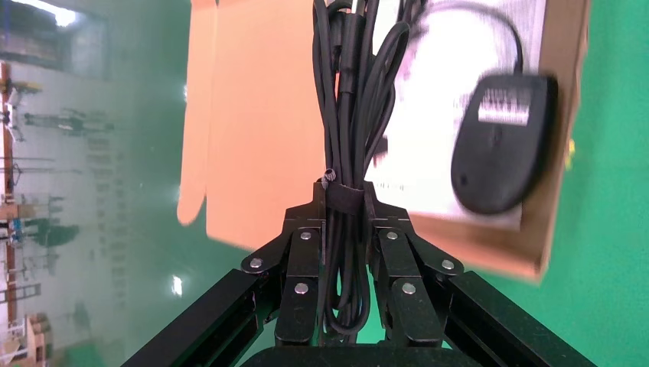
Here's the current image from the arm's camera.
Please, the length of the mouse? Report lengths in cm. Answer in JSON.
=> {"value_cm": 10.3}
